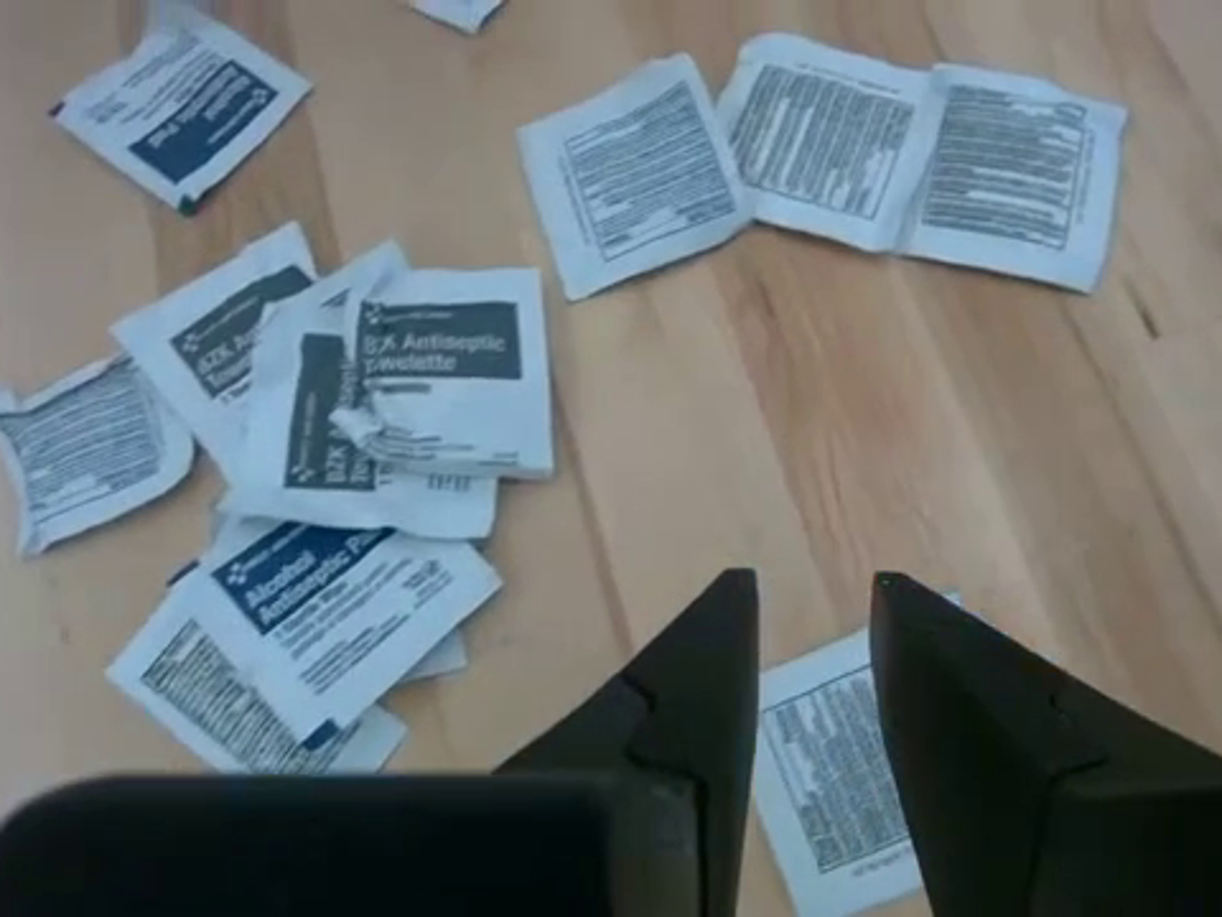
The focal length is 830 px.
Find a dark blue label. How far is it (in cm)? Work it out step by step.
Location: (296, 559)
Opposite edges: (280, 528), (328, 588)
Apparent size = √((328 − 280)² + (588 − 528)²) = 77 px
Physical size ≈ 1.7 cm
Distance = focal length × physical size / apparent size = 830 × 1.7 / 77 = 18.3 cm
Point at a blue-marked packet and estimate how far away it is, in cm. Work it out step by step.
Location: (324, 602)
Opposite edges: (276, 525), (410, 671)
Apparent size = √((410 − 276)² + (671 − 525)²) = 198 px
Physical size ≈ 4.5 cm
Distance = focal length × physical size / apparent size = 830 × 4.5 / 198 = 18.9 cm
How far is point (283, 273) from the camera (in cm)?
20.5
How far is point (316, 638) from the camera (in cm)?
17.5
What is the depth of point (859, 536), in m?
0.186
